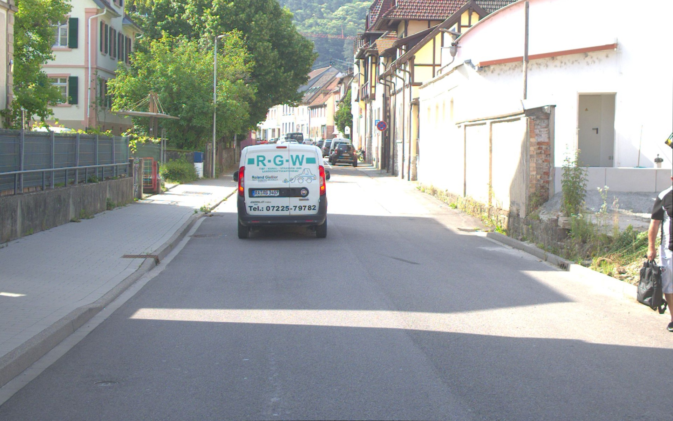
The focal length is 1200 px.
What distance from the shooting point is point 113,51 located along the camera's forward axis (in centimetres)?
6883

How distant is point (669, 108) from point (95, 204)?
50.2 ft

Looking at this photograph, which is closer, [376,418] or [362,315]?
[376,418]

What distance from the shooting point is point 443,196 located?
131 feet

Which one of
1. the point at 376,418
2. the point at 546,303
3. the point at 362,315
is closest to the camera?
the point at 376,418

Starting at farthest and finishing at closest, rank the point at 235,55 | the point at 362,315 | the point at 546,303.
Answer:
the point at 235,55 → the point at 546,303 → the point at 362,315

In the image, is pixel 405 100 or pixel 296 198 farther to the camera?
pixel 405 100

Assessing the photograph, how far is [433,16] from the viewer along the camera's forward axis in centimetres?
6049

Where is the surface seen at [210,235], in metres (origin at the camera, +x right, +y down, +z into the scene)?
(-2.51, 0.60, 24.41)

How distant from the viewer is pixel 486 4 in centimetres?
5601

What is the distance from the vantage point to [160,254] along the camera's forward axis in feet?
63.0

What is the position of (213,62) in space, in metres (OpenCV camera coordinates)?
(-5.56, -6.59, 55.44)

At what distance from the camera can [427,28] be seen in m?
60.8

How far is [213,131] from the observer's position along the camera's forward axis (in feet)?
184

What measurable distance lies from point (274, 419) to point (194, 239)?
1616 cm

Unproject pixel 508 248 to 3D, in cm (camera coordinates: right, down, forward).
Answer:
(326, 79, 2246)

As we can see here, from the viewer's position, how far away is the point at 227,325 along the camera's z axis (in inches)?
483

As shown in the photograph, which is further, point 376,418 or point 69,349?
point 69,349

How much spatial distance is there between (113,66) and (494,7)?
23955 mm

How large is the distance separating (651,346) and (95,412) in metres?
5.58

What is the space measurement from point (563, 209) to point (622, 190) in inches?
52.5

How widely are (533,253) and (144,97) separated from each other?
38.7 m

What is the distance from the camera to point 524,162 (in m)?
25.1
